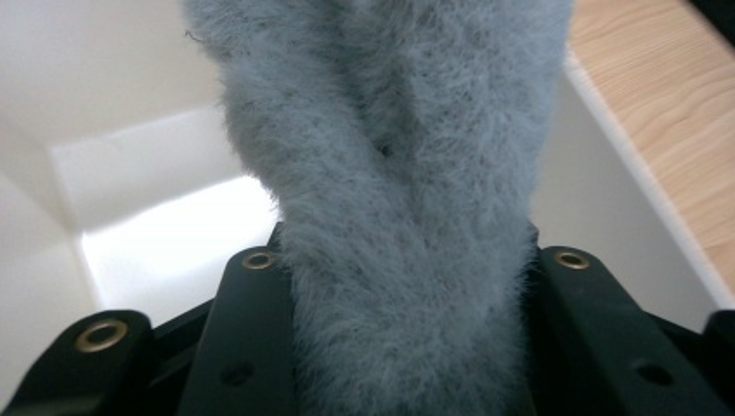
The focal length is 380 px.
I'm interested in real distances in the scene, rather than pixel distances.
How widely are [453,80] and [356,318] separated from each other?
0.152 ft

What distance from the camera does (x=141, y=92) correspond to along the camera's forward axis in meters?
0.227

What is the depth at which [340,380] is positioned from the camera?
0.209 ft

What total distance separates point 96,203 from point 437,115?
0.228m

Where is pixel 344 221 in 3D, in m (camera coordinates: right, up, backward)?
(-0.004, -0.002, -0.070)

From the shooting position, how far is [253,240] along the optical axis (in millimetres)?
229

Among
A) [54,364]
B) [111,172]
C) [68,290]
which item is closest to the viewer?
[54,364]

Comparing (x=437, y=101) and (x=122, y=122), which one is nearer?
(x=437, y=101)

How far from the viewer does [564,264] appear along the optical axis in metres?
0.075

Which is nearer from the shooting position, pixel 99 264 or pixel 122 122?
pixel 99 264

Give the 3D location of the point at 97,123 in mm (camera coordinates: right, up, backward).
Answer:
(-166, 52, -229)

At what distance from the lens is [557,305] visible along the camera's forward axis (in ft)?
0.216

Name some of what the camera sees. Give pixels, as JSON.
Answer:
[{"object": "towel", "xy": [399, 174]}]

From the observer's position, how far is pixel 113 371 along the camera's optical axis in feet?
0.167

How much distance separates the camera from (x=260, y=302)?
0.065 metres

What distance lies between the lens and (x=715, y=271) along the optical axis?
11.83 inches

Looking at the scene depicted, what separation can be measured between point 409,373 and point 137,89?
0.238 meters

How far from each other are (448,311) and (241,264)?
42 millimetres
